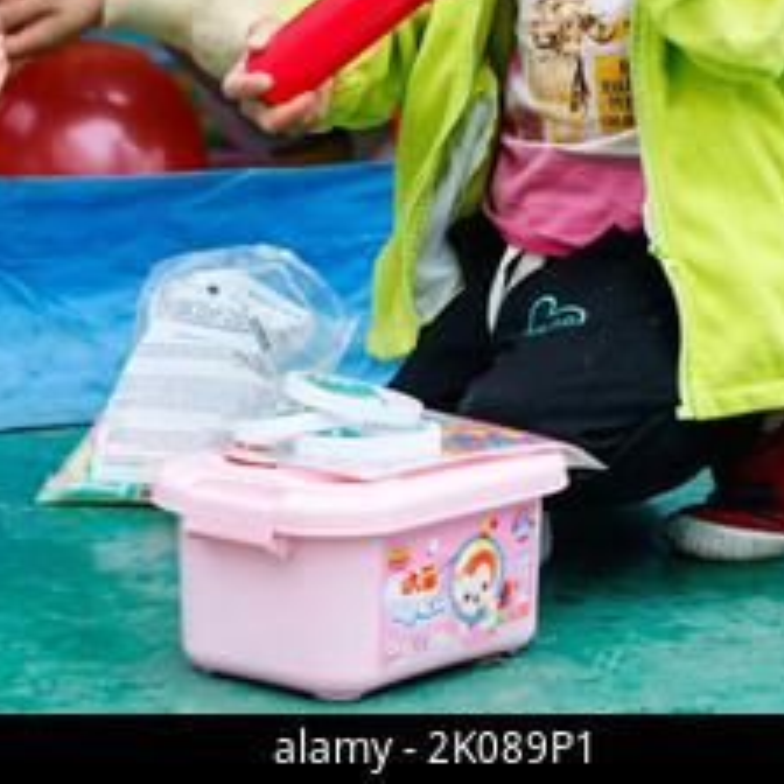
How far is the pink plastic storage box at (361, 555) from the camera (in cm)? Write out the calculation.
Edges: (156, 495), (569, 480)
True size ≈ 28.3 cm
Size in the image = √((569 − 156)² + (495 − 480)²) = 413 px
Focal length ≈ 6220 px
Distance = focal length × true size ÷ size in the image = 6220 × 28.3 ÷ 413 = 426.2 cm
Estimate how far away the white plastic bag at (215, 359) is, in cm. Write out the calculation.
Edges: (37, 498), (332, 290)
True size ≈ 31.1 cm
Size in the image = √((332 − 37)² + (498 − 290)²) = 361 px
Distance = focal length × true size ÷ size in the image = 6220 × 31.1 ÷ 361 = 535.9 cm
